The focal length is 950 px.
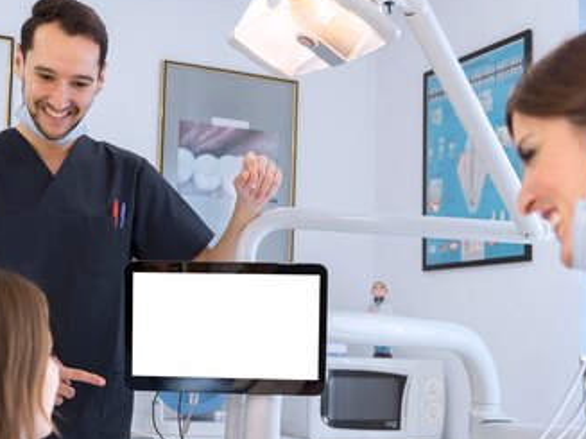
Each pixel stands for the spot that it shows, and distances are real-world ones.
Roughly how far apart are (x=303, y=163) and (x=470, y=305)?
2.78 ft

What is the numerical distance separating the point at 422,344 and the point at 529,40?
177 centimetres

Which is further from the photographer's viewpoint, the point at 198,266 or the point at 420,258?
the point at 420,258

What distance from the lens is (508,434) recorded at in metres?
1.46

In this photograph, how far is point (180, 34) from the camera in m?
3.37

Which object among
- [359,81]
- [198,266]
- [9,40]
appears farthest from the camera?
[359,81]

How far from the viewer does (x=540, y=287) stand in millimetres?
2852

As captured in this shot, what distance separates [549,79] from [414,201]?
2.59m

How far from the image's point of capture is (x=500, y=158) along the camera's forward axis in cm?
134

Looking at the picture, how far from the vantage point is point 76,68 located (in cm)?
168

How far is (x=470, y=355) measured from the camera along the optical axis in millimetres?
1497

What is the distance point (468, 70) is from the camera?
3213 millimetres

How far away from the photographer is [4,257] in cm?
168

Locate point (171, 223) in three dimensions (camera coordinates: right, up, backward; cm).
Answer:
(-24, -1, -184)

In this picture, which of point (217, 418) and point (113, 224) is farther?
point (217, 418)

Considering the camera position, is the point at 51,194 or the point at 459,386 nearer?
the point at 51,194

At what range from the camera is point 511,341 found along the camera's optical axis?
2.94 meters

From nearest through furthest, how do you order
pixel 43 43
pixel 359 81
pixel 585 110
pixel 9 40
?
pixel 585 110
pixel 43 43
pixel 9 40
pixel 359 81

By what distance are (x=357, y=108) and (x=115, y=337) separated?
2.16 meters

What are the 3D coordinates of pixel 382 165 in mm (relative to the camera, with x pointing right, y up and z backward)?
(335, 201, -3625)

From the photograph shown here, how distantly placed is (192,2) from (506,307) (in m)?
1.51

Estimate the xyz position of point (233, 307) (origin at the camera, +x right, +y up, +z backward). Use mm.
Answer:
(-78, -116, -1251)

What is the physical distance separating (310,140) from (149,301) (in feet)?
7.79
